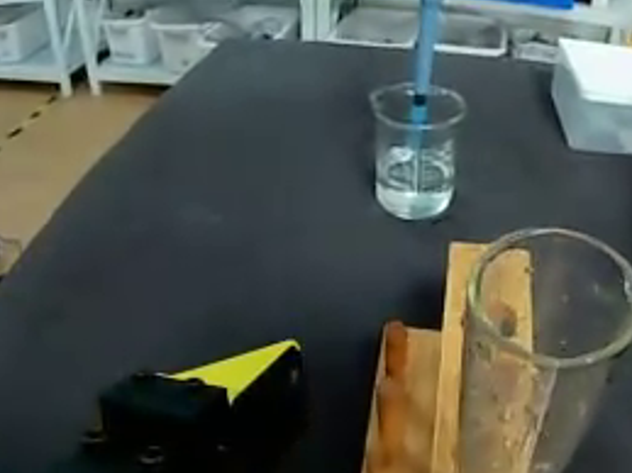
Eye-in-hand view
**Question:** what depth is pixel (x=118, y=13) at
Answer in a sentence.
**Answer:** Pixel (x=118, y=13) is at a depth of 225.4 cm.

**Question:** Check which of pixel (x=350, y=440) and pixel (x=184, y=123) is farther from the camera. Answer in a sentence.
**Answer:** When pixel (x=350, y=440) and pixel (x=184, y=123) are compared by camera distance, the farther is pixel (x=184, y=123).

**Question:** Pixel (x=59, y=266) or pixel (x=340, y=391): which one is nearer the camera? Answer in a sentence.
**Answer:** Of pixel (x=59, y=266) and pixel (x=340, y=391), the shallower in depth is pixel (x=340, y=391).

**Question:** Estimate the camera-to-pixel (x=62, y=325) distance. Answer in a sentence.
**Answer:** Relative to the camera, pixel (x=62, y=325) sits at a depth of 32.4 cm.

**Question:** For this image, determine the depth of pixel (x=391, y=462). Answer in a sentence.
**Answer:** Relative to the camera, pixel (x=391, y=462) sits at a depth of 21.7 cm.

